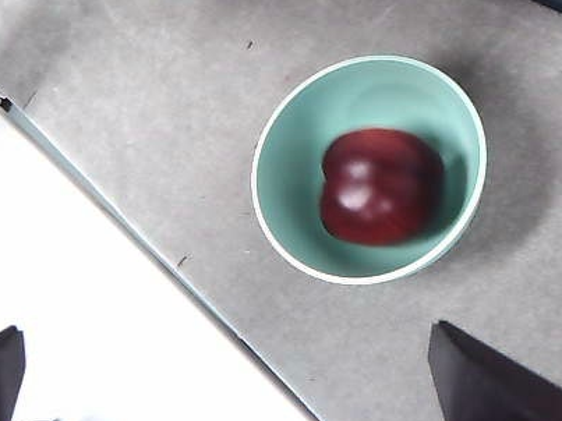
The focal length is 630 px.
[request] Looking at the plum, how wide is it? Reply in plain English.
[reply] The plum: about 5.8 cm.
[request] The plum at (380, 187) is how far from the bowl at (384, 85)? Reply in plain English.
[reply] The distance is about 6.7 cm.
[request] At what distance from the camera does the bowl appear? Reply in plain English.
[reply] 34.4 cm.
